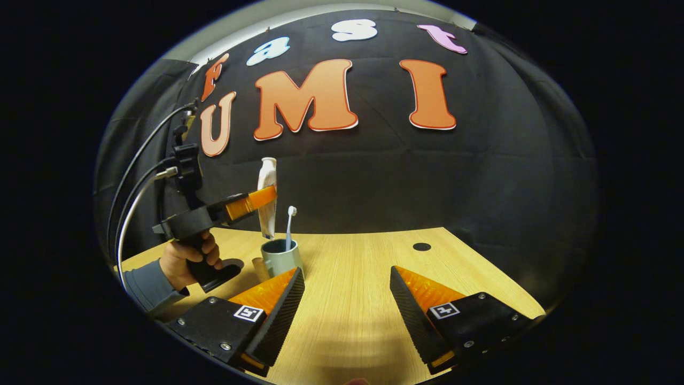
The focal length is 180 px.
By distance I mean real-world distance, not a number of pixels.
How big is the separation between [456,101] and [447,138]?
158mm

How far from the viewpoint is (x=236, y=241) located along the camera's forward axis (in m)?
0.516

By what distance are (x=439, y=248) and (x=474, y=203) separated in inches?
9.78

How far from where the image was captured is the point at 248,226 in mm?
631

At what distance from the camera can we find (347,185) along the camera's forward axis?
525 mm

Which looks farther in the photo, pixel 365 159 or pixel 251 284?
pixel 365 159

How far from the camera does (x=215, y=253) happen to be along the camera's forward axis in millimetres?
174

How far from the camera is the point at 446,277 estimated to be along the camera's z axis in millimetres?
272

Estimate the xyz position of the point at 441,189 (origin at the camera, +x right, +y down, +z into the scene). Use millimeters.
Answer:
(316, -28, 486)

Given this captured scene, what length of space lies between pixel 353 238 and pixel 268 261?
31.9 cm

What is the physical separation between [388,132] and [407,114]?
0.091 metres

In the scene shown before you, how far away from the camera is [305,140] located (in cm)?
48.9

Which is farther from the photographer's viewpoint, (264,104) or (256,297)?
(264,104)

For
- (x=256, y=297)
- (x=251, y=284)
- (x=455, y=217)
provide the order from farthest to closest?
1. (x=455, y=217)
2. (x=251, y=284)
3. (x=256, y=297)

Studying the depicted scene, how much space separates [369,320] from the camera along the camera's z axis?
19.3cm

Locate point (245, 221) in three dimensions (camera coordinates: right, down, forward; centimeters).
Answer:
(-41.1, 11.3, 62.5)

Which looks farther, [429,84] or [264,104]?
[264,104]

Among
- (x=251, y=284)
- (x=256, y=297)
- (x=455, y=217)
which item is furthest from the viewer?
(x=455, y=217)

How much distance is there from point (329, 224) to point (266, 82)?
62.7 centimetres

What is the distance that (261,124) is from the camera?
0.483m

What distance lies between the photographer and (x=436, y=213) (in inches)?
20.48

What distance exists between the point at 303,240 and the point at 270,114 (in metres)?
0.493

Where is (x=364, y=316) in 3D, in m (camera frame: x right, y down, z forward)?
(0.033, 0.211, 0.205)
